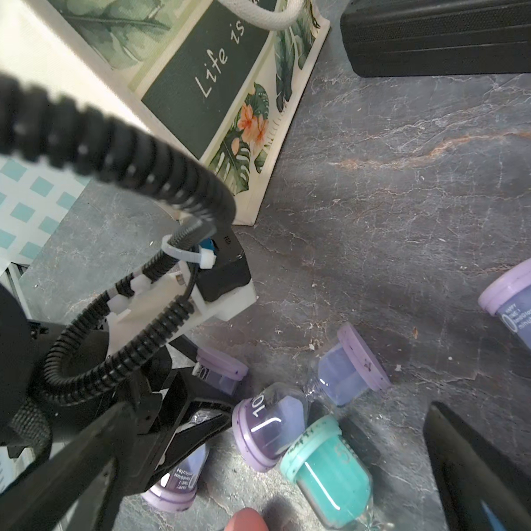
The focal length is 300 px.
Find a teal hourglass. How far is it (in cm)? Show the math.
Location: (326, 472)
Edges: (305, 496), (355, 453)
Span in pixels = √((355 - 305)² + (496 - 453)²) = 66 px
Real span ≈ 3.6 cm
Depth = focal length × real span / span in pixels = 300 × 3.6 / 66 = 16.4 cm
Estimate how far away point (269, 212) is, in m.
0.315
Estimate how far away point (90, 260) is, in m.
0.457
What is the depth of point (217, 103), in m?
0.252
